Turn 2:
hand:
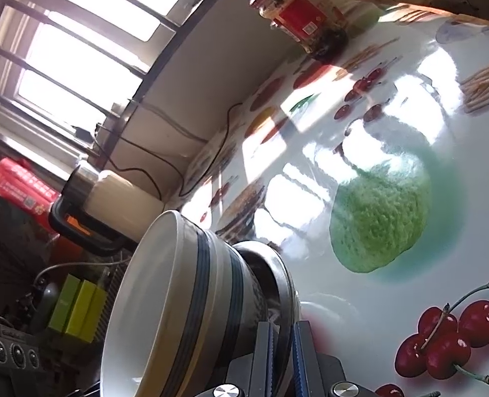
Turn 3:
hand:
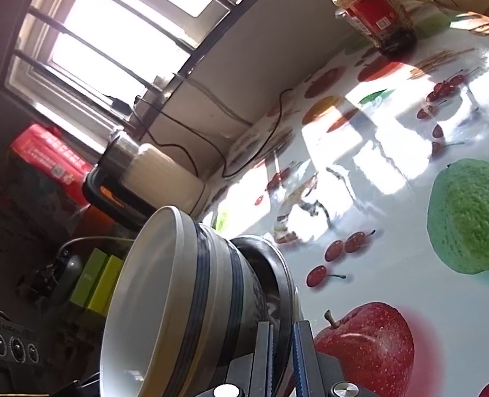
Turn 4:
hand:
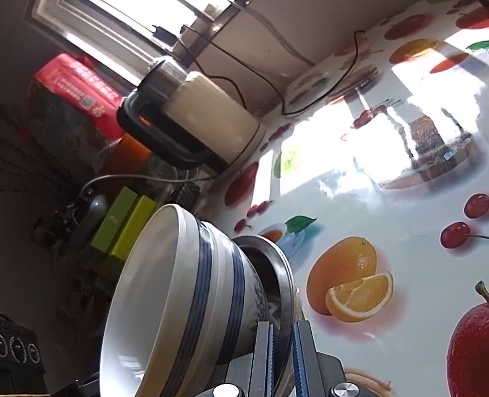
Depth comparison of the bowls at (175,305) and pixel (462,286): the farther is pixel (462,286).
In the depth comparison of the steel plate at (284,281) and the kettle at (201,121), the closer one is the steel plate.
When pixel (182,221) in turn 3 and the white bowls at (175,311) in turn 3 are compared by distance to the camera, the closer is the white bowls at (175,311) in turn 3.
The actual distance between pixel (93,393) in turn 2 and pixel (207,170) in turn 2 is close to 45.6 centimeters.
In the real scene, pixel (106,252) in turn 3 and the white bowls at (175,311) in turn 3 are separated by 74.2 centimeters, point to point.
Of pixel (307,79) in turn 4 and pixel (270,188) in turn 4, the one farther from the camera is pixel (307,79) in turn 4.
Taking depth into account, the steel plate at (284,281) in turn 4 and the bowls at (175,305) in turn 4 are 5.6 centimeters apart.
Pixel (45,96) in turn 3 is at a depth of 81.7 centimeters.
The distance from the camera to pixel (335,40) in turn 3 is 57.3 centimeters.
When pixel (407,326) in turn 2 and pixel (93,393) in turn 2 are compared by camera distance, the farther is pixel (93,393) in turn 2.
